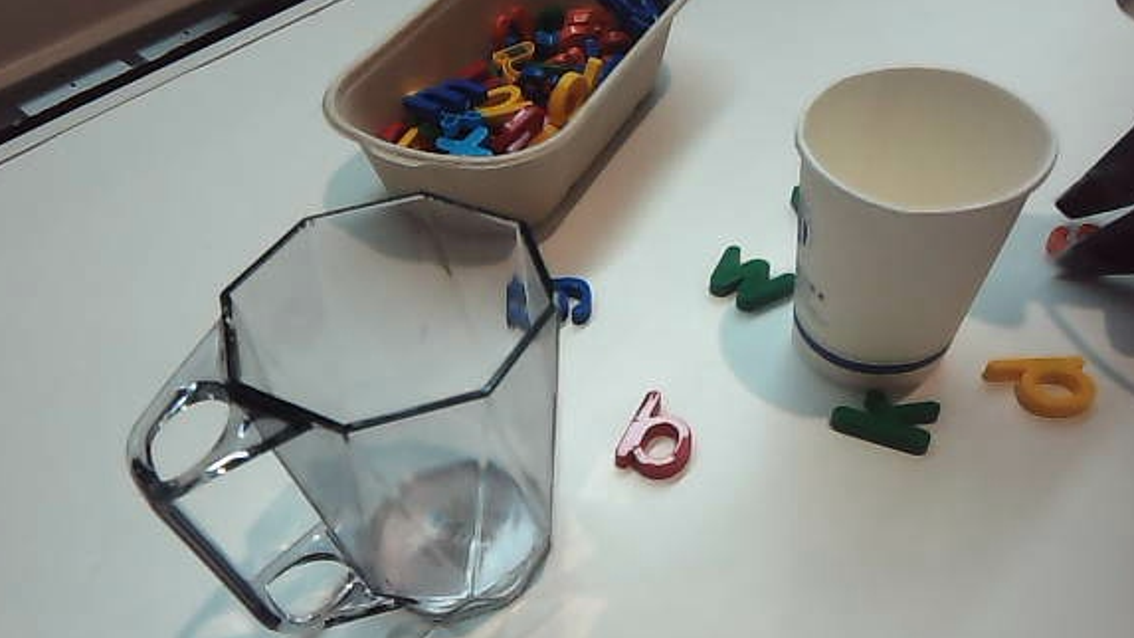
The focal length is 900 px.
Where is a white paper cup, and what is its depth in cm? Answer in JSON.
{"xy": [925, 161], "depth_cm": 30.0}
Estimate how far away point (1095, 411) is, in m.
0.30
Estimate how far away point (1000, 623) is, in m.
0.26
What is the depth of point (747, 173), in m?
0.40
